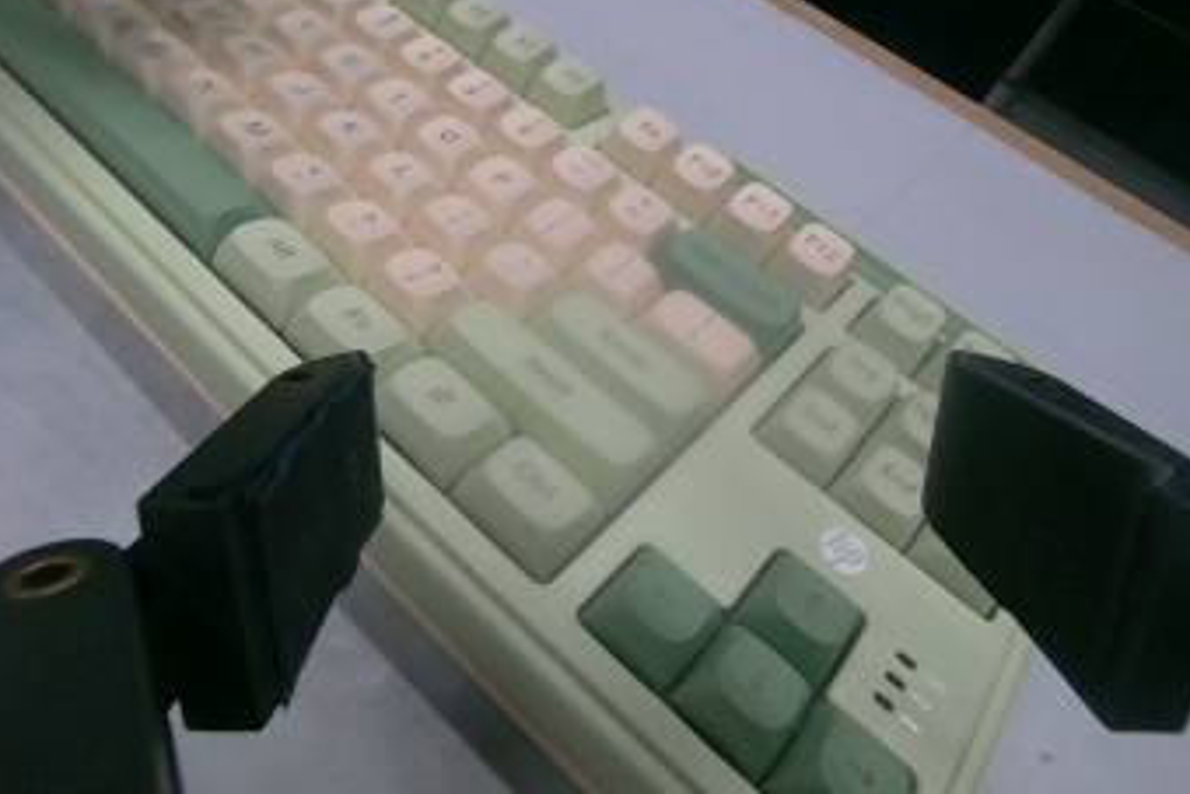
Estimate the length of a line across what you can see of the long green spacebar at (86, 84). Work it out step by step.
Physical size ≈ 1.6 cm
Endpoints: (57, 114), (106, 64)
Size in the image = √((106 − 57)² + (114 − 64)²) = 70 px
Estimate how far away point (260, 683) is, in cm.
6.7
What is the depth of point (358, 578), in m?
0.141
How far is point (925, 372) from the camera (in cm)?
18.2
